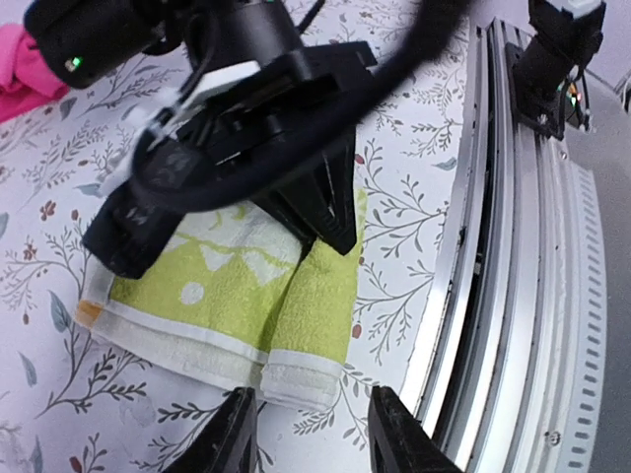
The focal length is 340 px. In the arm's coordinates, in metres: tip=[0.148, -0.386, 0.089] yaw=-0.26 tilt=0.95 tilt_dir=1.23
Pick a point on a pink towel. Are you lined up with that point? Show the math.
Pink towel: at (40, 91)
Where the gripper would land, going straight down: (301, 401)
Error right in the image ≈ -0.253 m
Error up in the image ≈ 0.225 m
Image right, in the arm's axes = (cos(yaw), sin(yaw)) = (cos(-0.26), sin(-0.26)) = (0.966, -0.257)
Image up, in the arm's axes = (-sin(yaw), cos(yaw)) = (0.257, 0.966)
Move = error right * image right + error up * image up = -0.253 * (0.966, -0.257) + 0.225 * (0.257, 0.966) = (-0.187, 0.282) m
New position = tip + move = (0.148, -0.386) + (-0.187, 0.282) = (-0.039, -0.104) m
Length of the move = sqrt((-0.187)^2 + 0.282^2) = 0.338 m
Lined up (within 0.02 m)? 0.338 >= 0.02, so no
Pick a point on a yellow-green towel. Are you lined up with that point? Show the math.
Yellow-green towel: at (227, 310)
Where the gripper would land, going straight down: (301, 401)
Error right in the image ≈ -0.038 m
Error up in the image ≈ 0.044 m
Image right, in the arm's axes = (cos(yaw), sin(yaw)) = (cos(-0.26), sin(-0.26)) = (0.966, -0.257)
Image up, in the arm's axes = (-sin(yaw), cos(yaw)) = (0.257, 0.966)
Move = error right * image right + error up * image up = -0.038 * (0.966, -0.257) + 0.044 * (0.257, 0.966) = (-0.025, 0.052) m
New position = tip + move = (0.148, -0.386) + (-0.025, 0.052) = (0.123, -0.334) m
Length of the move = sqrt((-0.025)^2 + 0.052^2) = 0.058 m
Lined up (within 0.02 m)? 0.058 >= 0.02, so no
